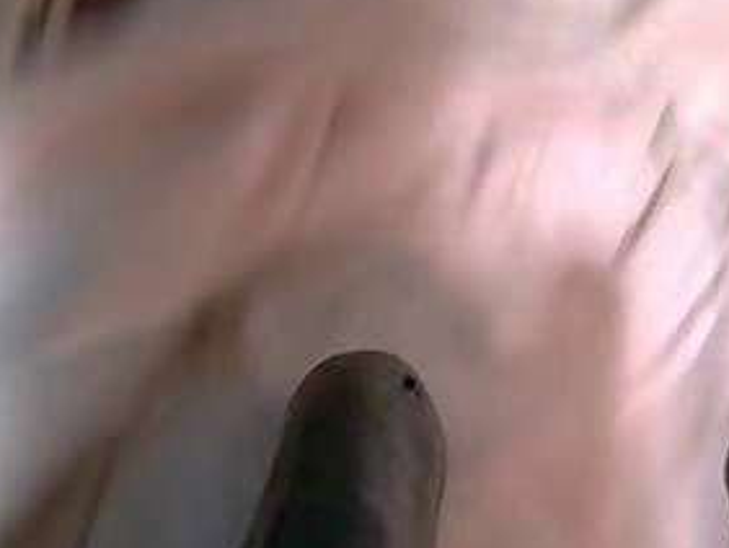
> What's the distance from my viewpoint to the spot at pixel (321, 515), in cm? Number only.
6.5
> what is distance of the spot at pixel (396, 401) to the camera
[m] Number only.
0.082
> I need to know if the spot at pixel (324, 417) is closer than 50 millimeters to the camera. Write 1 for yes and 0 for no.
0
